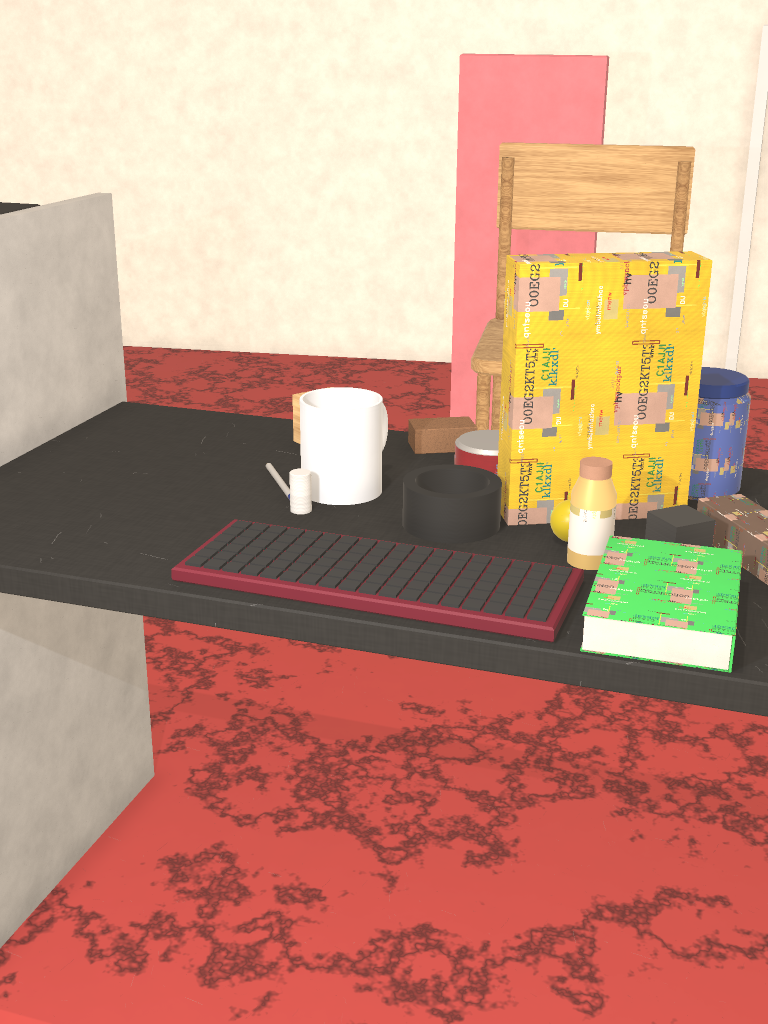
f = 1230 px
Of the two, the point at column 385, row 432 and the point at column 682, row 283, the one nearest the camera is the point at column 682, row 283.
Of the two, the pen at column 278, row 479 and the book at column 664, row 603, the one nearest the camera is the book.
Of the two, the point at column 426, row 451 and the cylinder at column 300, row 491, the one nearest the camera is the cylinder at column 300, row 491.
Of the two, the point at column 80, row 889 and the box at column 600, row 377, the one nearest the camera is the box at column 600, row 377.
